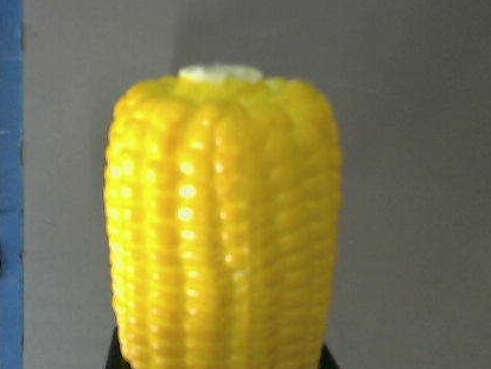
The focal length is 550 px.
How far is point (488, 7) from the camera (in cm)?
18.0
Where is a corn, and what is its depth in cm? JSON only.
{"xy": [223, 172], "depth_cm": 10.1}
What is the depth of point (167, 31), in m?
0.182
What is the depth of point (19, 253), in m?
0.202
